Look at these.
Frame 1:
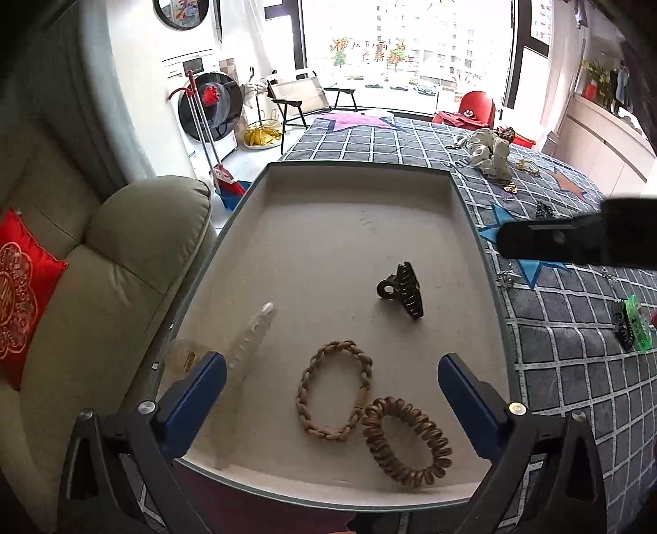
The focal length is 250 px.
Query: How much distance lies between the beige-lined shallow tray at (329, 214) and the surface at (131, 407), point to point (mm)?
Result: 485 mm
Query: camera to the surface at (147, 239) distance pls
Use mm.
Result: 366 mm
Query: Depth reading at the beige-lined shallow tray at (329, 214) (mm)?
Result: 249 mm
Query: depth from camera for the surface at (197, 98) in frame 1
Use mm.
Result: 758 mm
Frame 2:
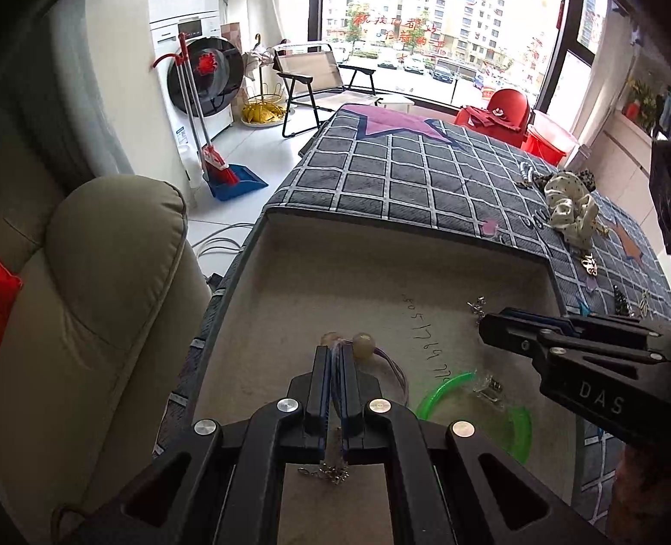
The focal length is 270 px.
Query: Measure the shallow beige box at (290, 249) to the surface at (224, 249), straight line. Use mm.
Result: 846 mm
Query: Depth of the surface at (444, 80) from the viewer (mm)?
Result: 1478 mm
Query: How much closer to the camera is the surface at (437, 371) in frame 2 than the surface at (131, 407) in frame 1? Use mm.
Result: 183 mm
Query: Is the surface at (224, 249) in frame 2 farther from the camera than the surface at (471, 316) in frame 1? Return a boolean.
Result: true
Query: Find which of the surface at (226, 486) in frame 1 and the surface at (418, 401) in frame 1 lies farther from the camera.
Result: the surface at (418, 401) in frame 1
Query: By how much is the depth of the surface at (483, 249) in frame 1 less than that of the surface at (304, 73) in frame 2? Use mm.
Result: 989 mm
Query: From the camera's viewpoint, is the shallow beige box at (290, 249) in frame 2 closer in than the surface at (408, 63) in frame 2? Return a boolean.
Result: true
